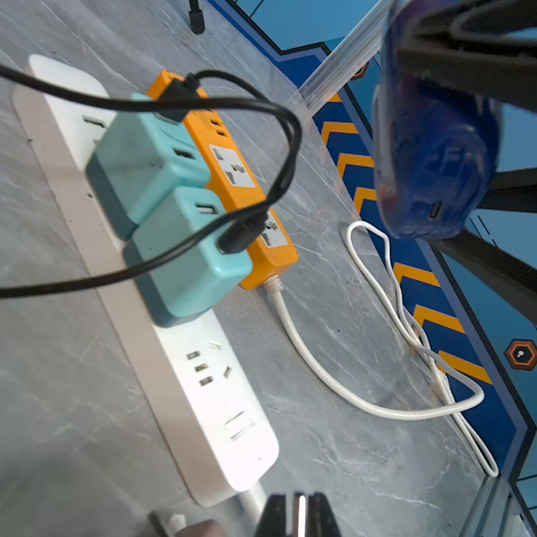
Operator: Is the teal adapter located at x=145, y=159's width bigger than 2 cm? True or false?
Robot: True.
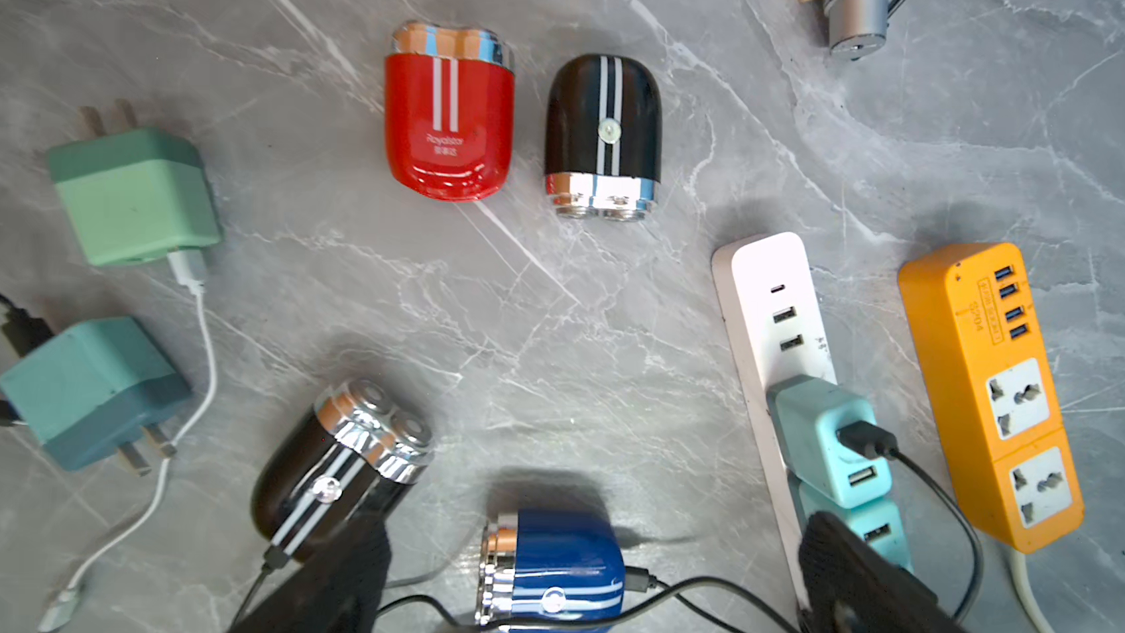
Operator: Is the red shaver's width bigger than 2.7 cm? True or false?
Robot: True.
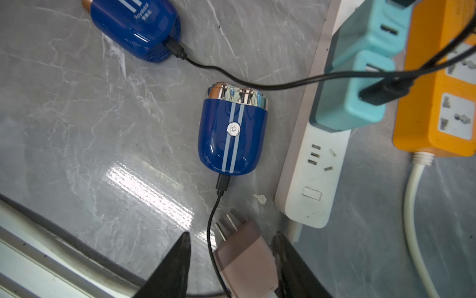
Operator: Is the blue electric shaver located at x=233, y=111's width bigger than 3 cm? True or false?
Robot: True.
